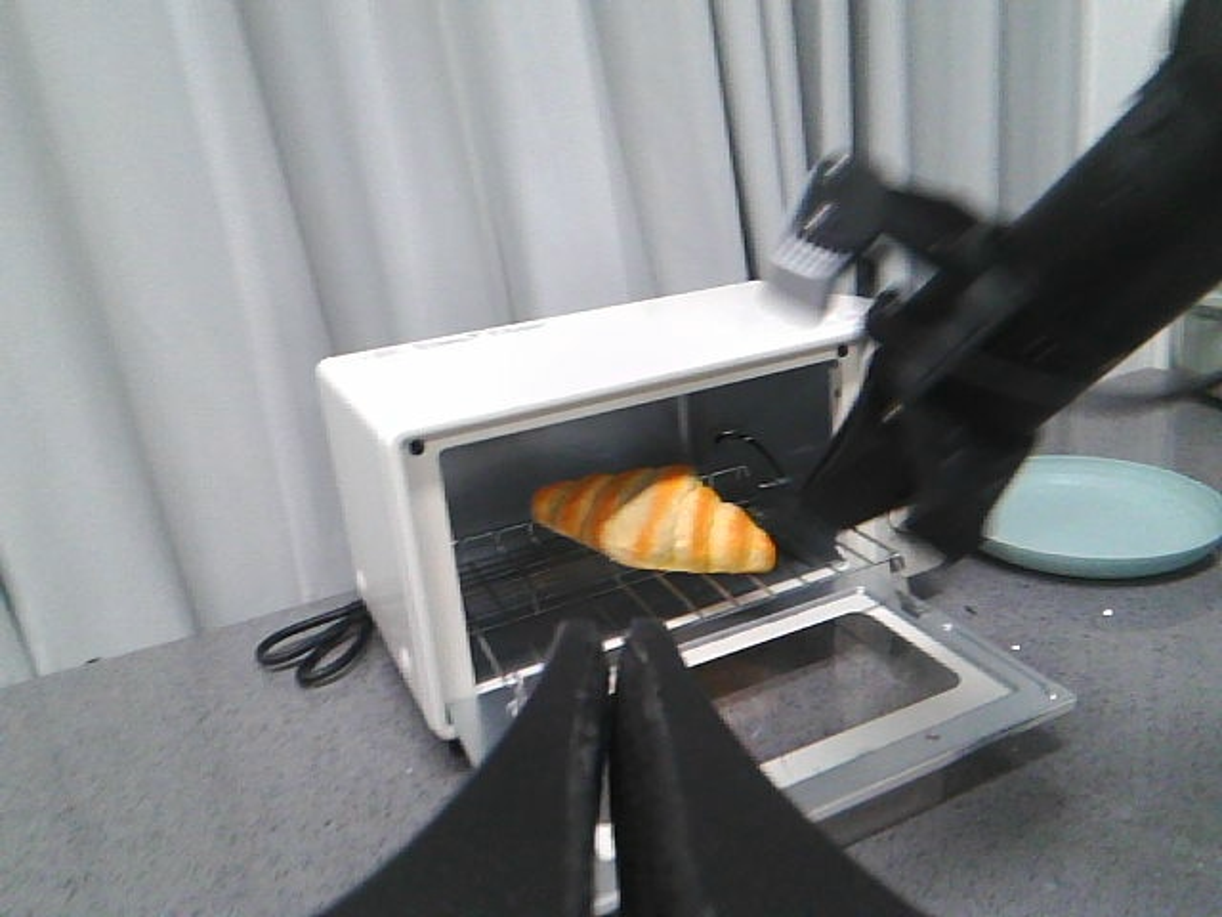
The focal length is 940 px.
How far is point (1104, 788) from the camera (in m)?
0.464
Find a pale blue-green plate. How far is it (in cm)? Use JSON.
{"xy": [1089, 516], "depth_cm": 74.3}
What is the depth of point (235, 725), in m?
0.588
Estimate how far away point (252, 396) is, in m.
0.684
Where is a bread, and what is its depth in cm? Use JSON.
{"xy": [652, 516], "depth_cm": 54.3}
